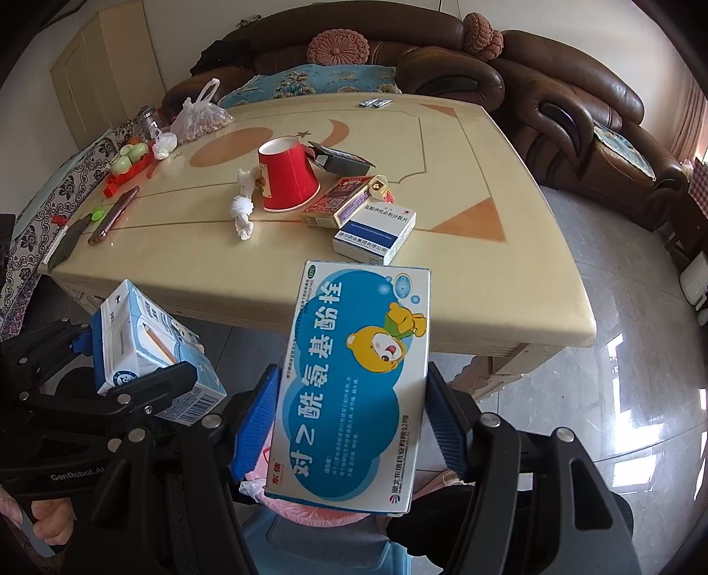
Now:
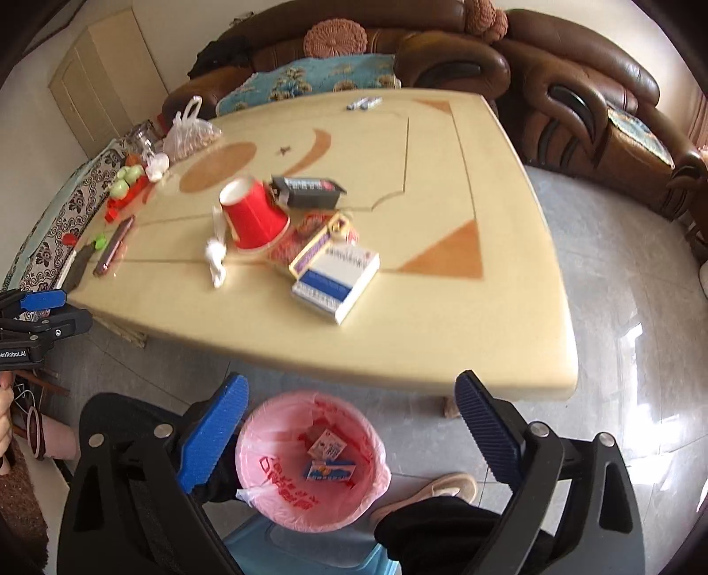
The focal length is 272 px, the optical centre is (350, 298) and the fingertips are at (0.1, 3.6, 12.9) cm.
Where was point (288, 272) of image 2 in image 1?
[331, 221]
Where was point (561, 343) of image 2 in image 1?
[579, 300]
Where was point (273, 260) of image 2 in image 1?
[311, 213]
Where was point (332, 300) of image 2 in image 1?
[378, 246]
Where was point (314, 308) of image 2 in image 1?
[362, 252]
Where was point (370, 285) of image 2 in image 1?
[409, 239]
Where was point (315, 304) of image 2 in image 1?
[362, 249]
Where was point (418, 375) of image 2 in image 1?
[464, 317]
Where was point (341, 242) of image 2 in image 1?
[379, 201]
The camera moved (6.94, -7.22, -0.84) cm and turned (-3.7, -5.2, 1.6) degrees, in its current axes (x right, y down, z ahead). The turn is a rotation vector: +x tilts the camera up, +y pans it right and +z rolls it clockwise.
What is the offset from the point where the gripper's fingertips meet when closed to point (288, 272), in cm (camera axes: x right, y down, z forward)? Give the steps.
Same point in image 1: (331, 221)
Lens distortion: small
Without the rotation = (331, 221) rotated by (3.7, 5.2, -1.6) degrees = (353, 202)
Parallax in y = 202 - 272 = -70 px
Pixels from centre = 202 - 298 = -96 px
Depth = (focal length * move down - pixels from centre * move ahead) / parallax = (272 * (-7.22) - (-96) * (-0.84)) / (-70) = (-1963.84 - 80.64) / (-70) = -2044.48 / (-70) = 29.2 cm
Right of the camera ~ -6.8 cm
Down from the camera ~ -2.9 cm
From the fingertips = (right, down, depth) - fingertips = (-6.8, -2.9, 29.2) - (0.1, 3.6, 12.9) = (-6.9, -6.5, 16.3) cm
Between the fingers? no
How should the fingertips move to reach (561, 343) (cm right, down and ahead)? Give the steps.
Same point in image 1: (579, 300)
Lens distortion: too large to triangulate
Estimated depth ~ 22.6 cm
Right of the camera ~ 22.7 cm
Down from the camera ~ 4.9 cm
From the fingertips = (right, down, depth) - fingertips = (22.7, 4.9, 22.6) - (0.1, 3.6, 12.9) = (22.6, 1.3, 9.7) cm
Between the fingers? no
